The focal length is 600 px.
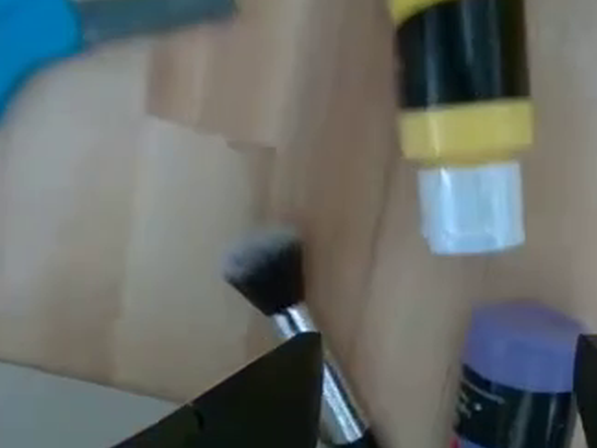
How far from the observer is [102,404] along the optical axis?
7.84 inches

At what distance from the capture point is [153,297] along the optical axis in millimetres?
203

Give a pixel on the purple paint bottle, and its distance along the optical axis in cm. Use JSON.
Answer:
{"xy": [515, 447], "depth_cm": 14.9}

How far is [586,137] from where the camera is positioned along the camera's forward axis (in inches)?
6.24

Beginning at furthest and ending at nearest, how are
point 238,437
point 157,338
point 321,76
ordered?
point 157,338 > point 321,76 > point 238,437

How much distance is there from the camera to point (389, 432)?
18.9cm

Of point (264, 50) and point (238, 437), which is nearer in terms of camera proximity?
point (238, 437)

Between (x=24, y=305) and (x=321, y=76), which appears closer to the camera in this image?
(x=321, y=76)

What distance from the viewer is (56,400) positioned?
19.6 cm

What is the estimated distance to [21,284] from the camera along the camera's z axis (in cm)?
21.5

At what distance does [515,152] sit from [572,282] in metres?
0.052

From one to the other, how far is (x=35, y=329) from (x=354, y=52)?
14.1cm

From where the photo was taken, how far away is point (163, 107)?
0.191 meters

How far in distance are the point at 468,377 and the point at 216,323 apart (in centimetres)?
8.4

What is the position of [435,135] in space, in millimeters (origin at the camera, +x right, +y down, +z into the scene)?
(33, -21, 140)

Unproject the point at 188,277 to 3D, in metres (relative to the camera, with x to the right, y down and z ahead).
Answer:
(-0.034, 0.017, 0.198)

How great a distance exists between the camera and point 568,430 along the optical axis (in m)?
0.151

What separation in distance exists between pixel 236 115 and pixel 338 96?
0.031m

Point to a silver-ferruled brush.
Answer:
[332, 384]

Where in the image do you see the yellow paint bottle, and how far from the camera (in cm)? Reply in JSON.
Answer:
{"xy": [454, 69], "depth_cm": 13.5}
